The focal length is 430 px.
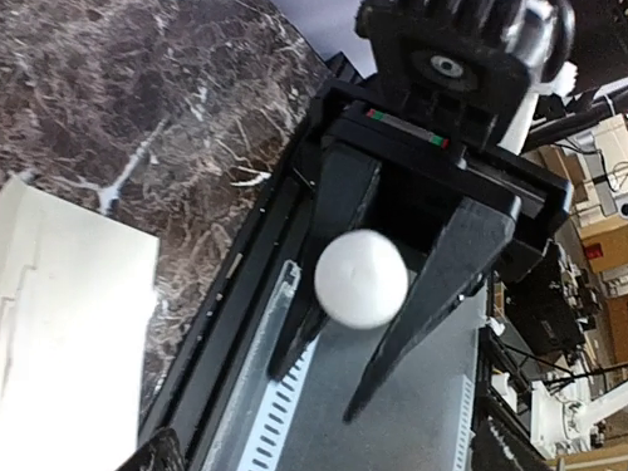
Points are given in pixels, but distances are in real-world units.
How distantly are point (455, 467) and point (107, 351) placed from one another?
51.9cm

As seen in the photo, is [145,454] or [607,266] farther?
[607,266]

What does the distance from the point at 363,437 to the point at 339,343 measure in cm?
10.8

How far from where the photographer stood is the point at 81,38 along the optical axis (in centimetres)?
31.0

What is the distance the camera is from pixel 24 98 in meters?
0.26

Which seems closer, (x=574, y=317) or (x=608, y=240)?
(x=574, y=317)

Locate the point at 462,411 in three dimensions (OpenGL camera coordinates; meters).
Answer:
(0.232, -0.277, -0.613)

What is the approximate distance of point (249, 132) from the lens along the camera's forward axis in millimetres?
443

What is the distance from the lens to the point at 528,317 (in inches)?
124.51

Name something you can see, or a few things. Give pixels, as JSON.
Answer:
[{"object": "white cap", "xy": [362, 276]}]

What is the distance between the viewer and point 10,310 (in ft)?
0.73

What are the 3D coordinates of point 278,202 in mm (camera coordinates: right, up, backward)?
(-37, 34, -444)

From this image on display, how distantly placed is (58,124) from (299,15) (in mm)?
445

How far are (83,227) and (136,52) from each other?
18.2 cm

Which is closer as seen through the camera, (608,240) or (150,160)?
(150,160)

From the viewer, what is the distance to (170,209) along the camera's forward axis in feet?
1.12

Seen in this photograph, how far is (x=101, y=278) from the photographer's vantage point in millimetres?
278

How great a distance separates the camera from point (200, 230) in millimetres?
358
